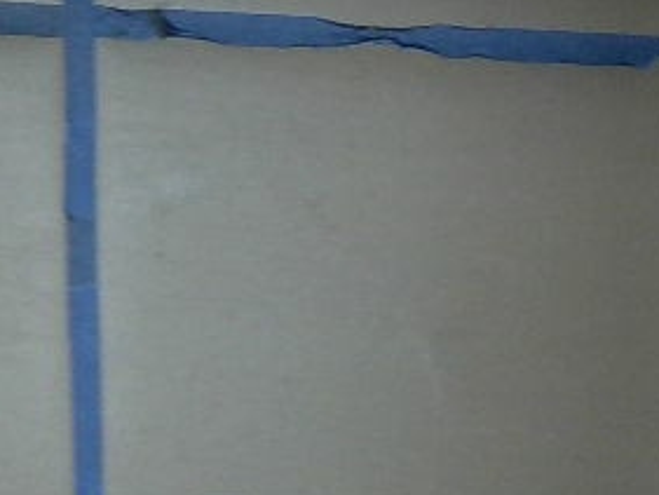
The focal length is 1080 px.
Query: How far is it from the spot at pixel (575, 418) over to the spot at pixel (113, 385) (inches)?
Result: 6.0
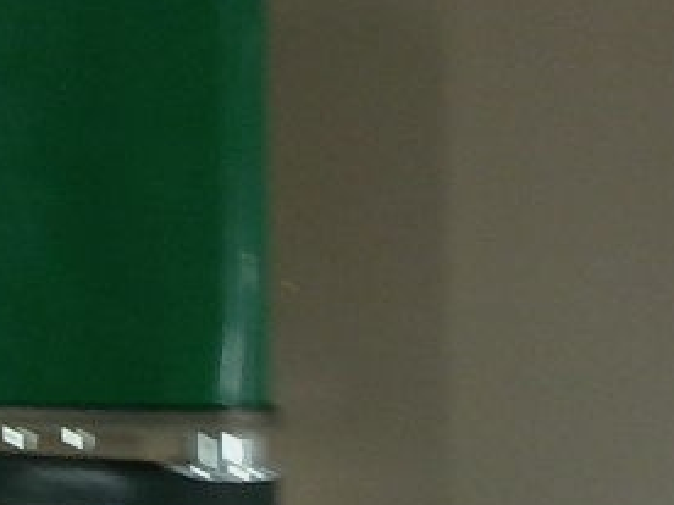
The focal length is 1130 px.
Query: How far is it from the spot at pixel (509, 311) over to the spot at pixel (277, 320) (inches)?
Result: 2.6
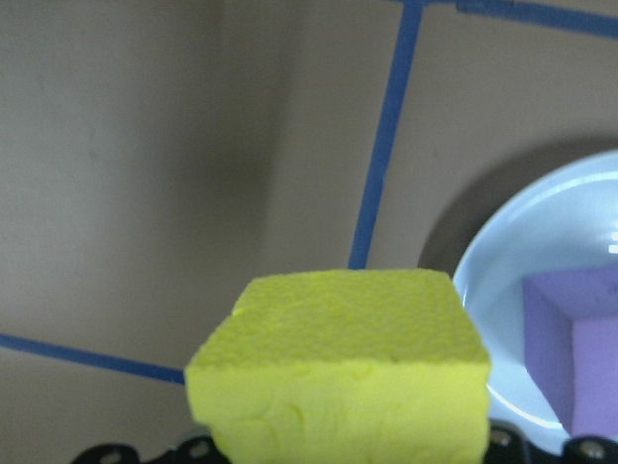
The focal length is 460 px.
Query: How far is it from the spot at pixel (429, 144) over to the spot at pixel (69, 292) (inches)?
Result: 9.1
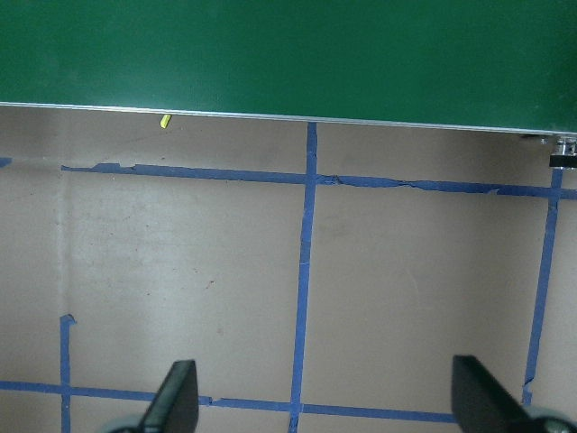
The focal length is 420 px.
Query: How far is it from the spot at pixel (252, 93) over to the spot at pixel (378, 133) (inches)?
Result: 5.4
